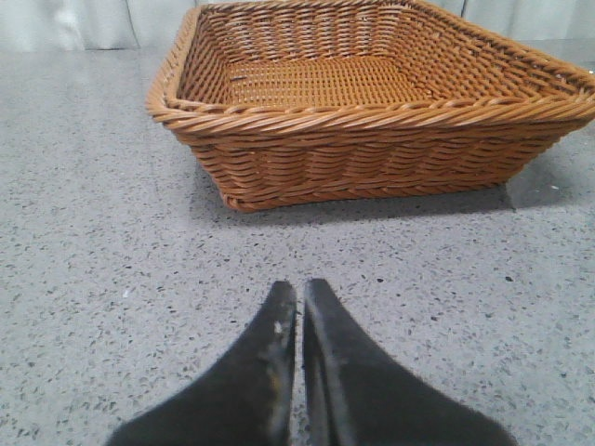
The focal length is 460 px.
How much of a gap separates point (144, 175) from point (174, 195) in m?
0.04

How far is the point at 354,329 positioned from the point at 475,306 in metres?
0.13

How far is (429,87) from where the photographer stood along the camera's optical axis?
15.77 inches

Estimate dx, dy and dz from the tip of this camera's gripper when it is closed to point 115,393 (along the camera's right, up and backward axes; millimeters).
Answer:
(-63, -33, -45)

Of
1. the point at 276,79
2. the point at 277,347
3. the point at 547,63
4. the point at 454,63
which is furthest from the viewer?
the point at 276,79

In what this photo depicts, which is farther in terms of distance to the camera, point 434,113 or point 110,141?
point 110,141

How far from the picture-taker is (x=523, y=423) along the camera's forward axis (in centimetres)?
15.2

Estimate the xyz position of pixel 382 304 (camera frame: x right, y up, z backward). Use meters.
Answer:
(0.036, -0.043, -0.198)

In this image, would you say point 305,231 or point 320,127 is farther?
point 305,231

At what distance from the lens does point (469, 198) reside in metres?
0.27

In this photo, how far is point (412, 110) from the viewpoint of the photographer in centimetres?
21.1

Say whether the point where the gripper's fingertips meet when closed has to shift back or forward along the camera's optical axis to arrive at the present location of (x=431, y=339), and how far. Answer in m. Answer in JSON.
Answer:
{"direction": "forward", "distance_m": 0.065}

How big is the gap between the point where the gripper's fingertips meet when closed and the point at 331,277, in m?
0.10

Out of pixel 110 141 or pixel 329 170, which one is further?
pixel 110 141

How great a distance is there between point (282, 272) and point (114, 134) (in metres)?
0.21

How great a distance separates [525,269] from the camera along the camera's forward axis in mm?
219

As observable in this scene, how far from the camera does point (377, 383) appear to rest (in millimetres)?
67

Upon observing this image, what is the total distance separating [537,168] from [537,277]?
0.12 metres

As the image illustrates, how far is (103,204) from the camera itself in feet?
0.87

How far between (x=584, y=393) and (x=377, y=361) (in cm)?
13.1

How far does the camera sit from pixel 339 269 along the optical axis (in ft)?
0.71

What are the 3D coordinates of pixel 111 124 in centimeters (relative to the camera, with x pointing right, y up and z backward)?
(-14.9, 6.3, -36.9)

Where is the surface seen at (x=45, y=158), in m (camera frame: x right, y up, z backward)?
(-0.174, 0.031, -0.318)

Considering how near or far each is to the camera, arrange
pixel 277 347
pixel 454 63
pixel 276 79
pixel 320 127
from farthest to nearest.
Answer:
pixel 276 79, pixel 454 63, pixel 320 127, pixel 277 347

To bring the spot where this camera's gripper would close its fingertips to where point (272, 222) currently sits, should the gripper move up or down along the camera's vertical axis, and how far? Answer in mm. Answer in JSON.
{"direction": "up", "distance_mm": 23}

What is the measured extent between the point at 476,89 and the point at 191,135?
22.8 cm

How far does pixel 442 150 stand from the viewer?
23.3cm
